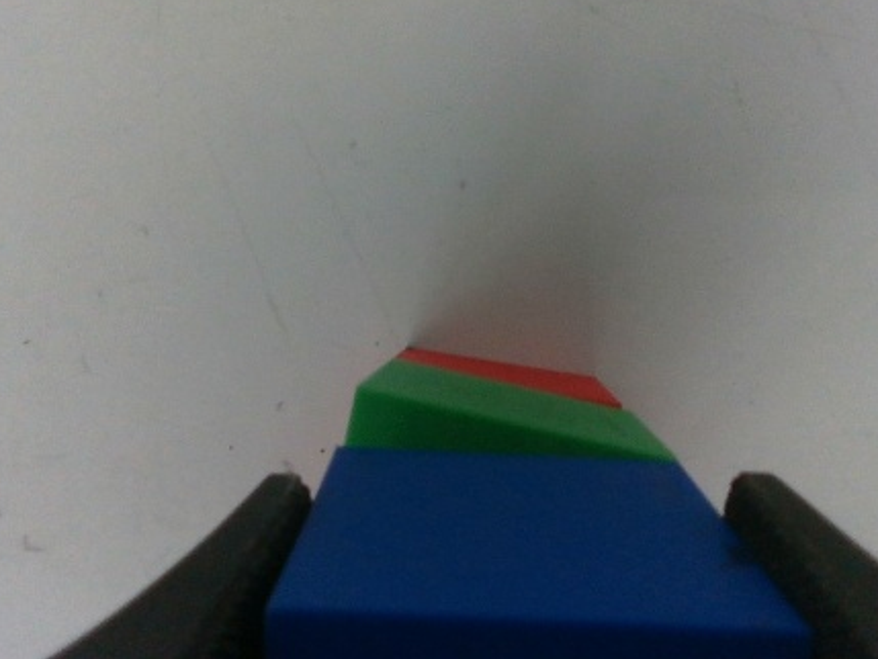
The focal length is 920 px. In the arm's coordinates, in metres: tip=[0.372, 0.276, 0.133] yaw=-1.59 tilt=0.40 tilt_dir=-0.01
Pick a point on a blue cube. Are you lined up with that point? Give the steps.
Blue cube: at (535, 567)
Spot straight below the gripper: (502, 563)
Offset right in the image ~ 0.003 m
Offset up in the image ~ 0.003 m
Image right, in the arm's axes = (cos(yaw), sin(yaw)) = (cos(-1.59), sin(-1.59)) = (-0.019, -1.000)
Image up, in the arm's axes = (-sin(yaw), cos(yaw)) = (1.000, -0.019)
Move = offset right * image right + offset up * image up = 0.003 * (-0.019, -1.000) + 0.003 * (1.000, -0.019) = (0.003, -0.003) m
Target = tip + move = (0.372, 0.276) + (0.003, -0.003) = (0.375, 0.273) m
Distance to move = sqrt(0.003**2 + (-0.003)**2) = 0.004 m
Lined up (within 0.02 m)? 0.004 < 0.02, so yes
